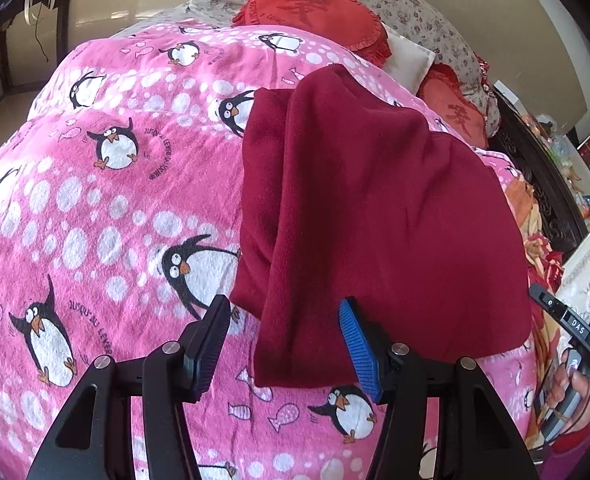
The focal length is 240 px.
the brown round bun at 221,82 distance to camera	not visible
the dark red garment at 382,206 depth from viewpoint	6.0 inches
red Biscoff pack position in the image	no red Biscoff pack in view
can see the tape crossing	no
